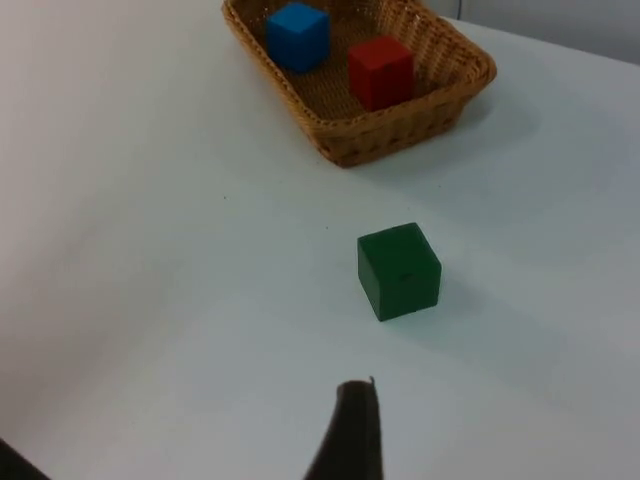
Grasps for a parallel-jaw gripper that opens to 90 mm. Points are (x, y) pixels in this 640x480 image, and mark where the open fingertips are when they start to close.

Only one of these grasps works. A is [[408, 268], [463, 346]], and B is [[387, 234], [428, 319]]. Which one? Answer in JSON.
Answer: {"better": "B", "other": "finger_hits_object"}

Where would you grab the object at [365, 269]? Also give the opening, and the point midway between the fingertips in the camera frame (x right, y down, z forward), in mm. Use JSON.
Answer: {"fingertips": [[346, 289], [447, 266]], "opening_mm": 82, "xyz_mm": [61, 16, 472]}

